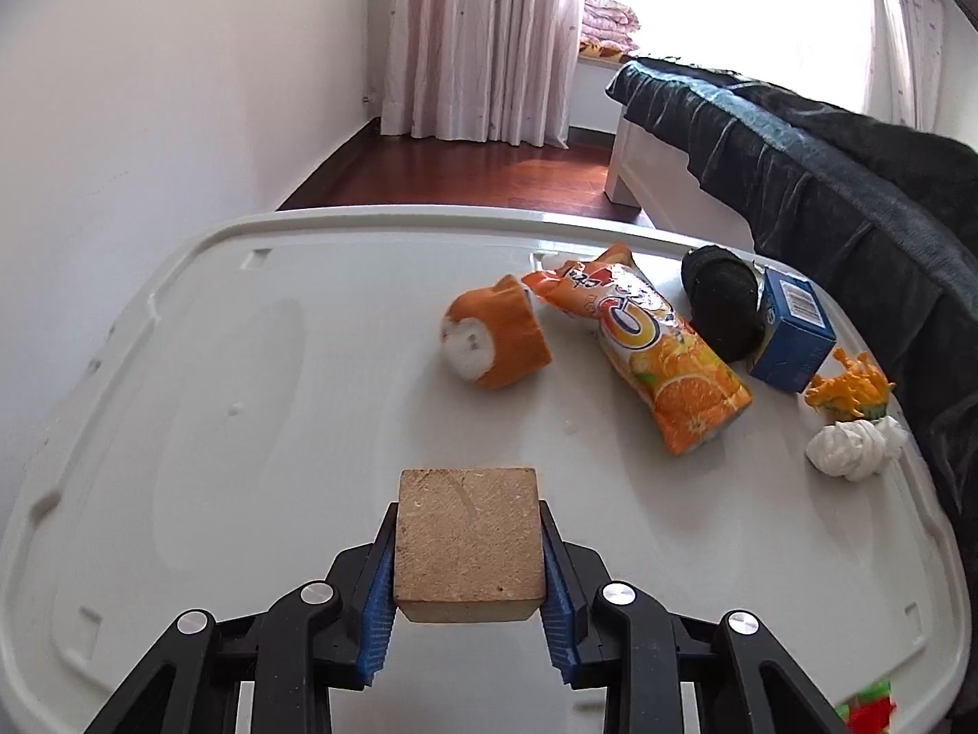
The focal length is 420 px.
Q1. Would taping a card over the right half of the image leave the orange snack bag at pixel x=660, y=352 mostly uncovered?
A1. no

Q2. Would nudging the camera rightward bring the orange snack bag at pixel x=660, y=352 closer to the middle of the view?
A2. yes

